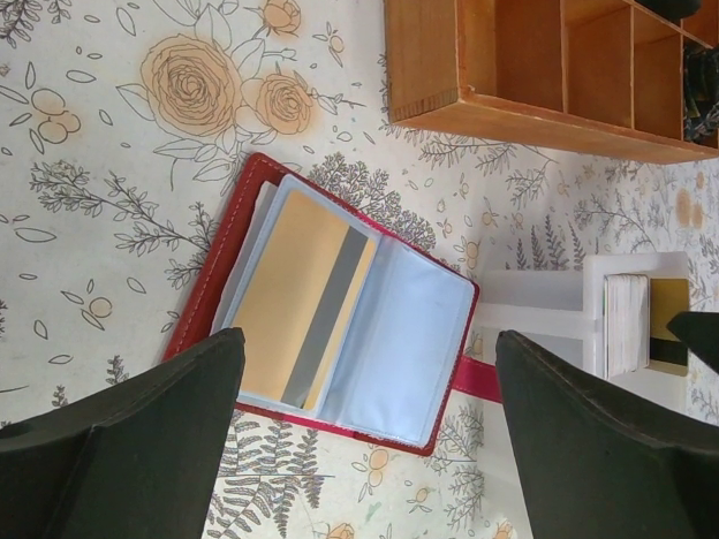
Query: depth of the surface at (673, 206)
(A) 11.4 in (B) 31.4 in (C) 18.9 in
Result: (C) 18.9 in
Query: Which is further off, the surface at (331, 447) or the surface at (72, 156)?
(A) the surface at (331, 447) (B) the surface at (72, 156)
Result: (A) the surface at (331, 447)
Query: Find the distance between the tan-gold card located at (296, 294) and the camera.
(A) 25.5 in (B) 8.5 in (C) 4.9 in (D) 14.7 in
Result: (B) 8.5 in
Query: How far is the surface at (171, 264) from where the picture was taken?
(A) 7.7 in (B) 5.2 in
Result: (A) 7.7 in
Query: Give me the range from the camera to the surface at (655, 153).
(A) 15.3 in (B) 25.2 in
Result: (A) 15.3 in
Query: How far is the surface at (426, 501) from where the picture was taken?
(A) 11.1 in (B) 19.0 in
Result: (A) 11.1 in
Query: How far away from the viewer does the surface at (574, 334) sit?
(A) 37.7 in (B) 9.6 in (C) 74.5 in (D) 19.0 in
Result: (B) 9.6 in
Query: What's the spatial distance between the surface at (673, 206) and the tan-gold card located at (296, 294)?
(A) 4.0 in (B) 8.3 in (C) 17.3 in
Result: (C) 17.3 in
